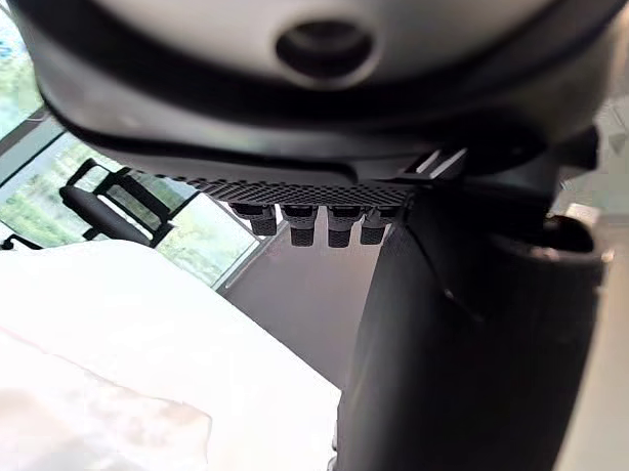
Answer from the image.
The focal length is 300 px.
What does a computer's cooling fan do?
It moves air through the computer to carry heat away from its parts.
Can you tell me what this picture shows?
A close, tilted view past dark robot or gripper parts shows a bright white surface, a grey area beyond it, and windows with greenery outside.
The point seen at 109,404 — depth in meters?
0.274 m.
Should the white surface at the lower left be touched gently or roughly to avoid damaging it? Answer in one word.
Gently
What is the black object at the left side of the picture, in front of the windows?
Something like a black office chair
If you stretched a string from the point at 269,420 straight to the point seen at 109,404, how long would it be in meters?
0.283 m.
